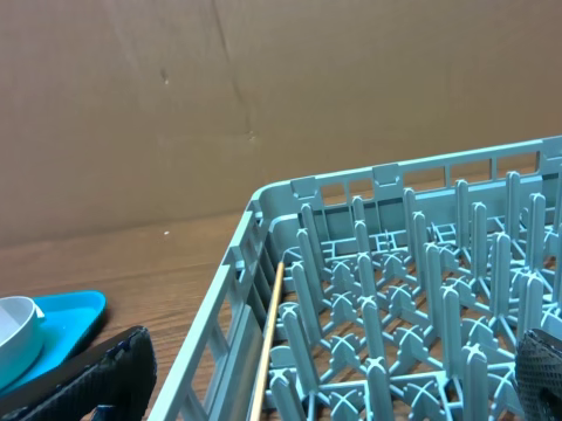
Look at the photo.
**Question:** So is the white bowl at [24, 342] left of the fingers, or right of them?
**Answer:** left

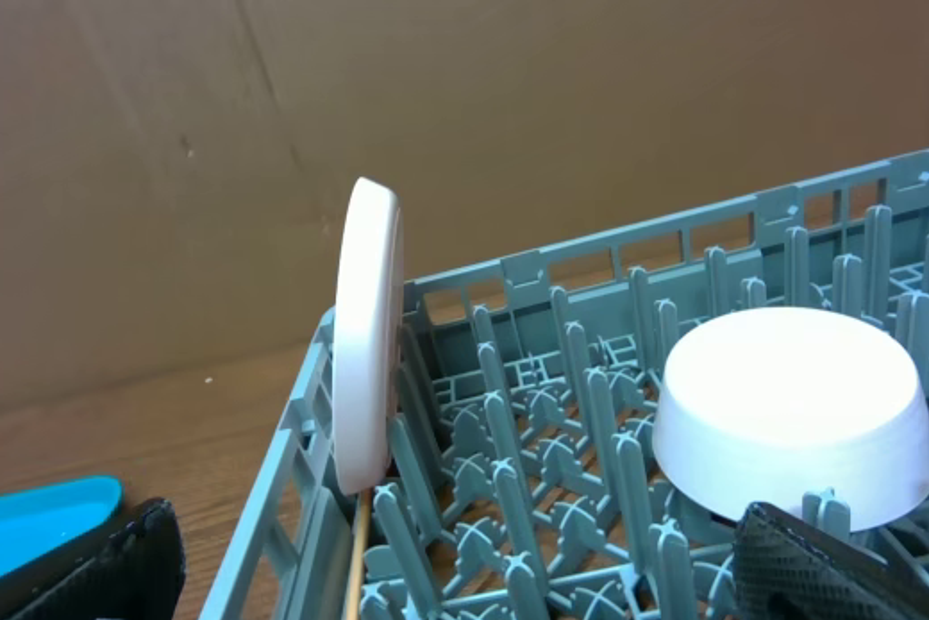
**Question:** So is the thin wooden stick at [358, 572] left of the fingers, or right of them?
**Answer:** left

